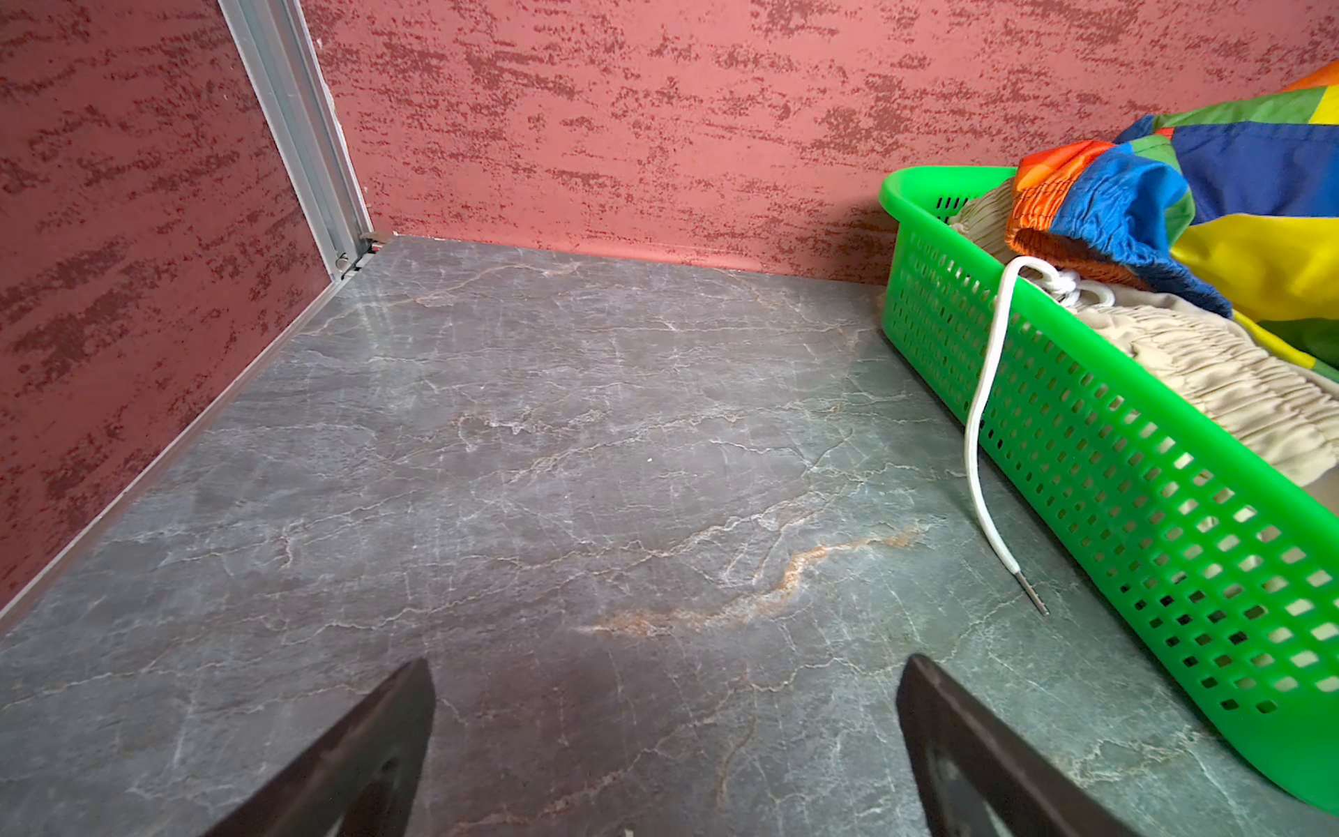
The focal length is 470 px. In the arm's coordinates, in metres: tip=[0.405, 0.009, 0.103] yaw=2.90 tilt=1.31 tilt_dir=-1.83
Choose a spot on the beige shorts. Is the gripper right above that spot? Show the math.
Beige shorts: at (1194, 371)
Spot straight below the gripper: (635, 802)
Error right in the picture: about 0.218 m
Error up in the picture: about 0.115 m
Picture right, in the arm's axes = (cos(yaw), sin(yaw)) = (cos(2.90), sin(2.90)) = (-0.971, 0.239)
Picture up, in the arm's axes = (-sin(yaw), cos(yaw)) = (-0.239, -0.971)
Move = error right * picture right + error up * picture up = 0.218 * (-0.971, 0.239) + 0.115 * (-0.239, -0.971) = (-0.239, -0.060) m
New position = tip + move = (0.405, 0.009) + (-0.239, -0.060) = (0.166, -0.051) m
Distance to move = sqrt((-0.239)^2 + (-0.060)^2) = 0.246 m
Lined up (within 0.02 m)? 0.246 >= 0.02, so no
